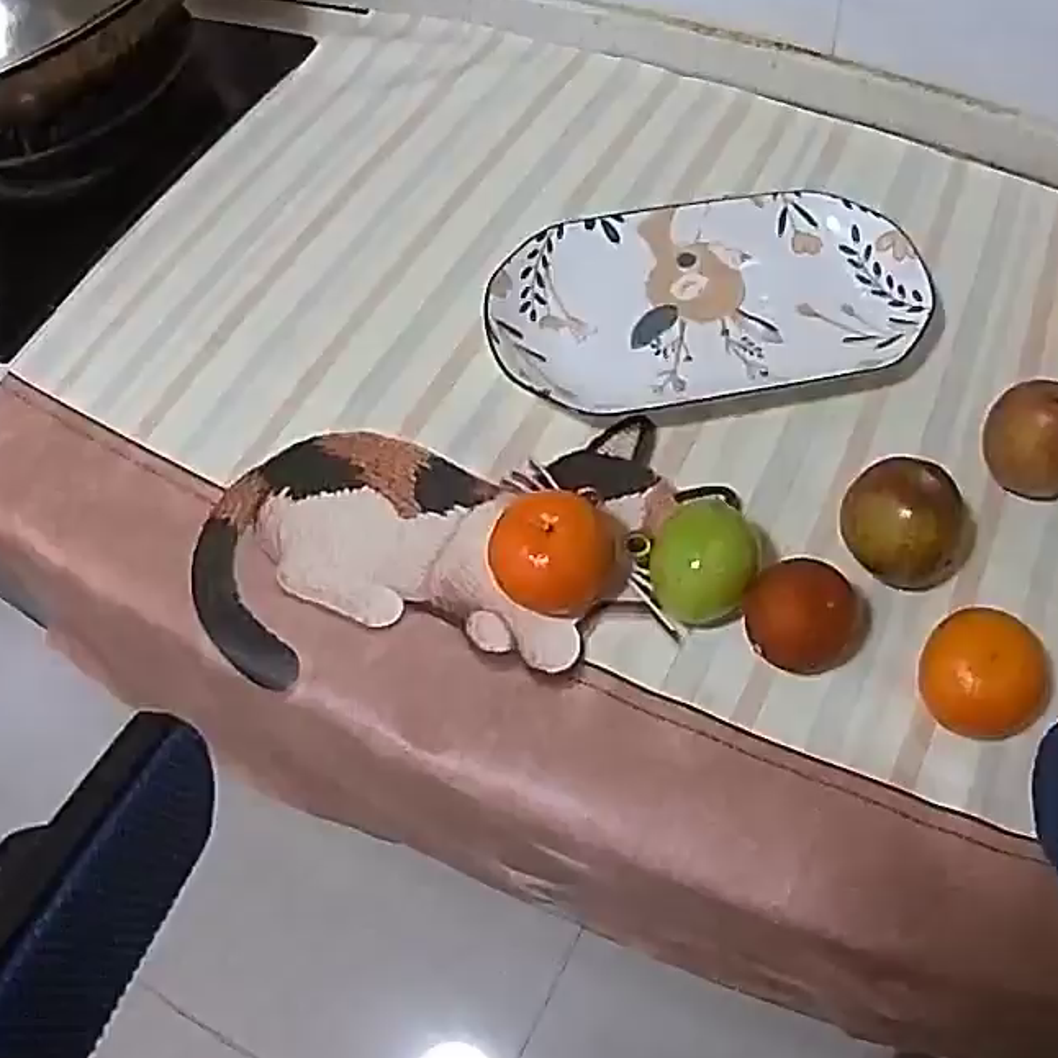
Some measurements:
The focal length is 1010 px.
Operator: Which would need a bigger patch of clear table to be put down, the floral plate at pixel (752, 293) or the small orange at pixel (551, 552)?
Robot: the floral plate
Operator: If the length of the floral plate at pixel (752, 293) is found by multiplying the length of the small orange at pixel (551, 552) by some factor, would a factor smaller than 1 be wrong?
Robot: yes
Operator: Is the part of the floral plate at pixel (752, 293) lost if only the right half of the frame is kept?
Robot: no
